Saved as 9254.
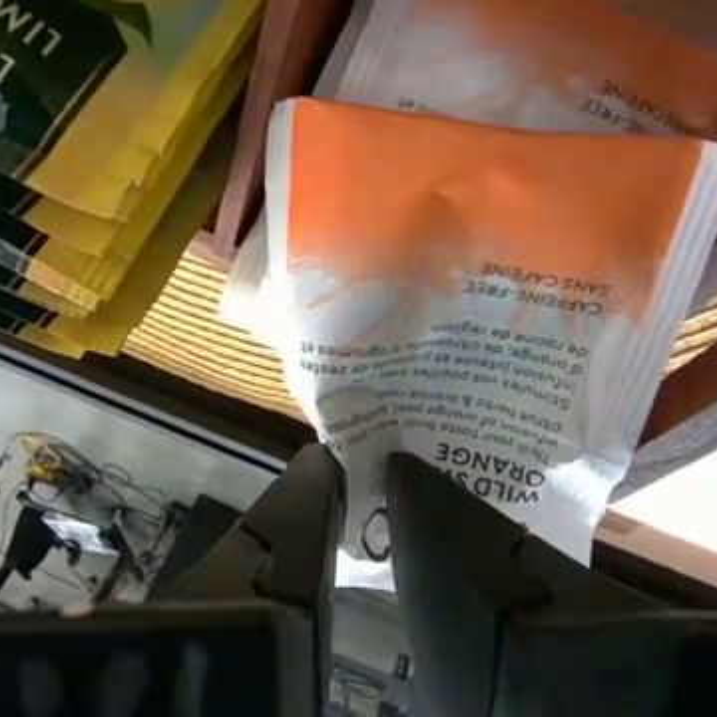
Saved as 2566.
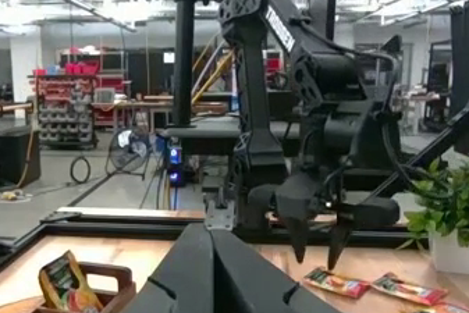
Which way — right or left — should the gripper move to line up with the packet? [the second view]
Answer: left
